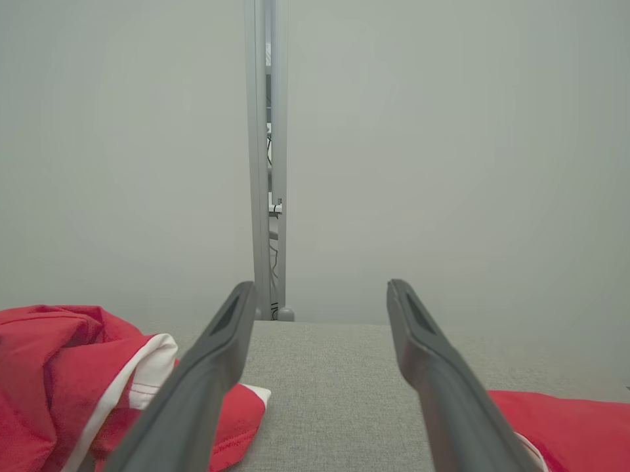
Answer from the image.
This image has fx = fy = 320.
i need the depth for the surface at (525, 147)
Use meters.
Answer: The camera is 0.648 m from the surface at (525, 147).
Give me the depth of the surface at (106, 76). Use meters.
Answer: Its depth is about 0.632 m.
How far into the scene is the surface at (328, 177), counting from the camera, in meters?
Answer: Its depth is about 0.684 m.
Depth-wise, the surface at (239, 345) or the surface at (112, 137): which comes first?
Answer: the surface at (239, 345)
Find the depth of the surface at (422, 20). Use meters.
Answer: Around 0.592 m.
distance from camera to the surface at (361, 24), in meters?
Answer: Around 0.599 m.
How long would a straight line from the surface at (361, 24) to the surface at (422, 20) be, in meters?
Answer: approx 0.114 m
Distance, the surface at (328, 177) to the surface at (525, 147), in meters?
Answer: It comes to 0.405 m.
